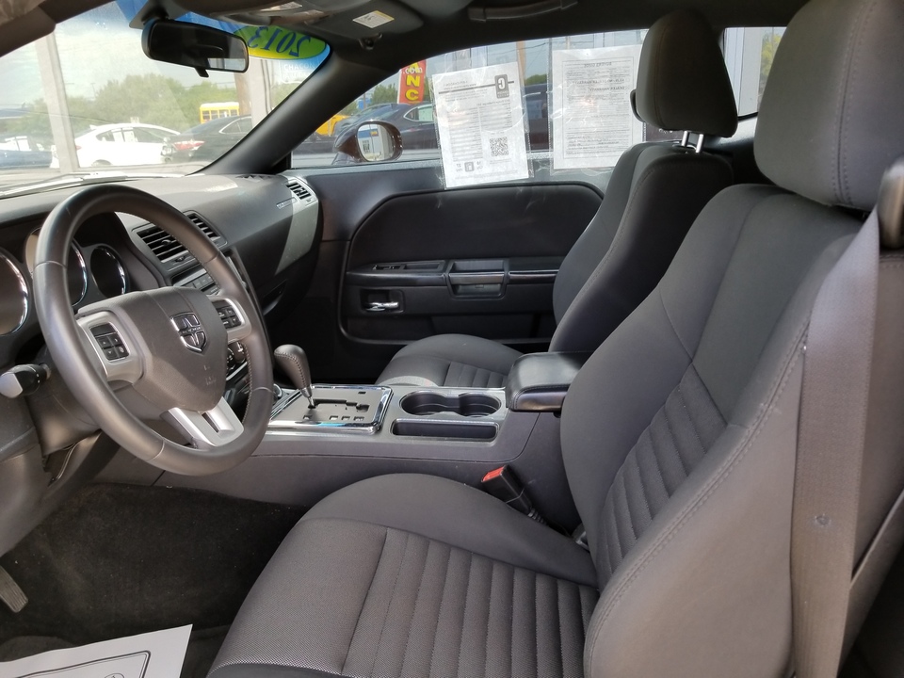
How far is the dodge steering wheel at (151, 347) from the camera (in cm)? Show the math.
Endpoints: (75, 193), (235, 467)
Real size ≈ 40.1 cm
Apparent size = sqrt((235 - 75)^2 + (467 - 193)^2) = 317 px
Focal length ≈ 680 px
Depth = focal length * real size / apparent size = 680 * 40.1 / 317 = 86.0 cm
